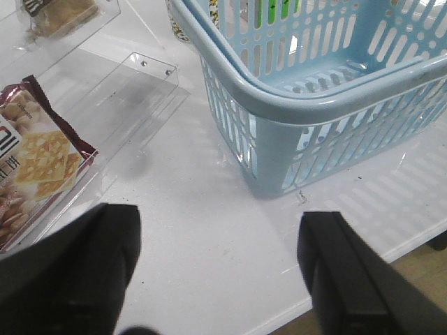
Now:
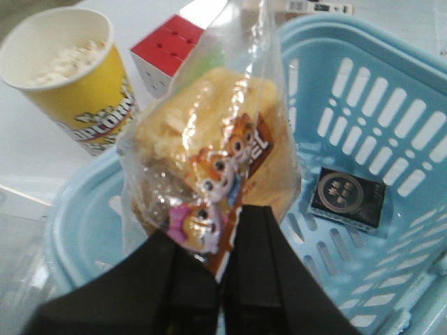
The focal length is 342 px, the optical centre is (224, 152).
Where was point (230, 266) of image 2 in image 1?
on the gripper
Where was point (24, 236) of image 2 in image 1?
[109, 72]
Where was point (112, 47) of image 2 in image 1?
out of view
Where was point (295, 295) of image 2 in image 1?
on the gripper
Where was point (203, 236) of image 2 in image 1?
out of view
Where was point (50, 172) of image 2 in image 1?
[140, 39]
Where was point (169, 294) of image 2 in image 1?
on the gripper
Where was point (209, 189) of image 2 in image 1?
out of view
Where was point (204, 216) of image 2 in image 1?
out of view
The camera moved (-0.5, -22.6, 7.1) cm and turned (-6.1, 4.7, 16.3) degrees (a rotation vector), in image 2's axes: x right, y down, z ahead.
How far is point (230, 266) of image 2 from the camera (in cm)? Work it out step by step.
Match in image 1: it moves with the camera, so can't triangulate
Estimated depth ~ 8.8 cm
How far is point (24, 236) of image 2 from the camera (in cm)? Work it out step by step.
Match in image 1: (109, 72)
Lens distortion: small
Without the rotation = (109, 72) rotated by (6.1, -4.7, -16.3) degrees = (49, 72)
Disparity in y = 72 - 236 = -164 px
Pixels from centre = 72 - 152 = -80 px
Depth = (focal length * move down - pixels from centre * move ahead) / disparity = (342 * (-22.6) - (-80) * 7.1) / (-164) = (-7729.2 - (-568)) / (-164) = -7161.2 / (-164) = 43.7 cm
